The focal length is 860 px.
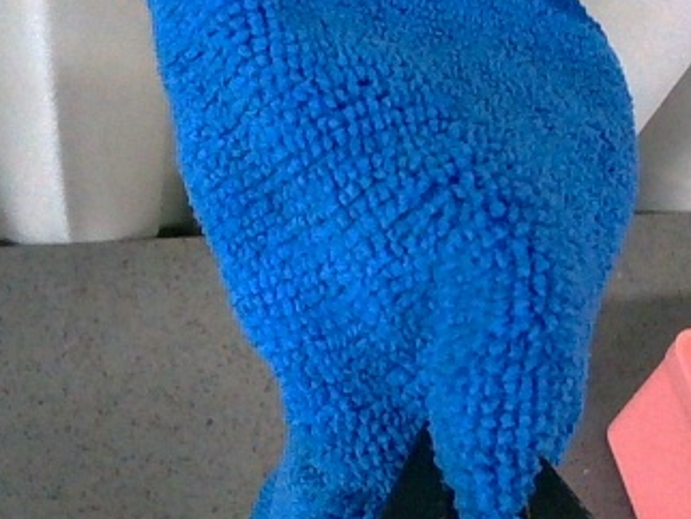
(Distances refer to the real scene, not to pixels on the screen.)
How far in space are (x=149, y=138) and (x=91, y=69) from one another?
73 millimetres

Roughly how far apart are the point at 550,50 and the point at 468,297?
0.216 feet

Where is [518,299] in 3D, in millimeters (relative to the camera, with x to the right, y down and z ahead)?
(19, 4, 91)

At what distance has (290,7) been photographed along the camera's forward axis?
11.9 centimetres

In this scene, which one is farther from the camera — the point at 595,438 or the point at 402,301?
the point at 595,438

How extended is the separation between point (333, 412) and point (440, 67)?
2.03 inches

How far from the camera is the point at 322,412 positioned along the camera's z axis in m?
0.105

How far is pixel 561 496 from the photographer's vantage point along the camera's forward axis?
81 millimetres

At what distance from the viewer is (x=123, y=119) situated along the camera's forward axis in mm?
453

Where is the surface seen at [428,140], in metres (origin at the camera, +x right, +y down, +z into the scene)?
(0.010, -0.015, 0.107)

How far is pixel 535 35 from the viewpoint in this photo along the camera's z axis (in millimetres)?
143

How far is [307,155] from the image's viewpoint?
10.9cm

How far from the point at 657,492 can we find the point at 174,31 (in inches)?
16.93

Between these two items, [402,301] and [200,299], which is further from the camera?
[200,299]

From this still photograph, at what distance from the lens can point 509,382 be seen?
8.7 centimetres

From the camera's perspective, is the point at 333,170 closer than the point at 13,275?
Yes

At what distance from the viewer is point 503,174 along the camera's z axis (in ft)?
0.336

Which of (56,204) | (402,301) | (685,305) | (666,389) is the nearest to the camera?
(402,301)

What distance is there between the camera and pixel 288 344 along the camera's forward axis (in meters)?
0.108

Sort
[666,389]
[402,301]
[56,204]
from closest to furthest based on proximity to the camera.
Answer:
[402,301] → [666,389] → [56,204]

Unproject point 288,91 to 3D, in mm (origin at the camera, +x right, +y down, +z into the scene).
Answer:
(-7, -22, 112)

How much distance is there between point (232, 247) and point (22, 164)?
393 mm

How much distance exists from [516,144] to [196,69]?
4.4cm
